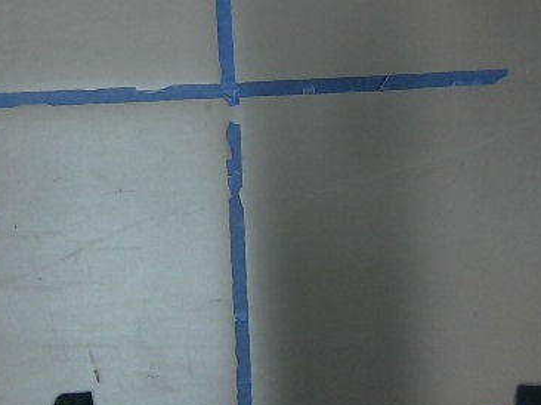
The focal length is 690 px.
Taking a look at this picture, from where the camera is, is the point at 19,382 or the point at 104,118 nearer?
the point at 104,118

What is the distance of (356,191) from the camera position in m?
0.462

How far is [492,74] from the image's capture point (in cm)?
44.9

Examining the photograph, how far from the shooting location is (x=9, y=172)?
454 millimetres

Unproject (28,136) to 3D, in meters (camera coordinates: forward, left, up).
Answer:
(0.450, 0.159, 0.043)

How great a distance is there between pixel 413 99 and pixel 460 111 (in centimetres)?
3.2

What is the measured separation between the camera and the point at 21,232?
462 millimetres

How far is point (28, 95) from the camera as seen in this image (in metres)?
0.444

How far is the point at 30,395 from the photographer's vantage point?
19.11 inches

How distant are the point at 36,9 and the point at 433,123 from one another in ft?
0.880

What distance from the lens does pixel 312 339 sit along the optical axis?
482mm

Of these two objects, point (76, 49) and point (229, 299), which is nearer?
point (76, 49)

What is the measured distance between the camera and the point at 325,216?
465mm

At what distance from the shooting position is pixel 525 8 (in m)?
0.441

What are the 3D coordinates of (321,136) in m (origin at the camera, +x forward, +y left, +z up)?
(0.454, -0.034, 0.043)

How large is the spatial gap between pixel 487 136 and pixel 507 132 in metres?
0.014

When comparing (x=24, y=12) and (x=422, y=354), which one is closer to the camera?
(x=24, y=12)

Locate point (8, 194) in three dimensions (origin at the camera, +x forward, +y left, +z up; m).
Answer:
(0.457, 0.175, 0.005)

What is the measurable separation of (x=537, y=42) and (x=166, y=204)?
265 mm

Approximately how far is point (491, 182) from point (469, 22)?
0.106 metres

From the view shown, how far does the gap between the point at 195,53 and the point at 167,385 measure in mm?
227
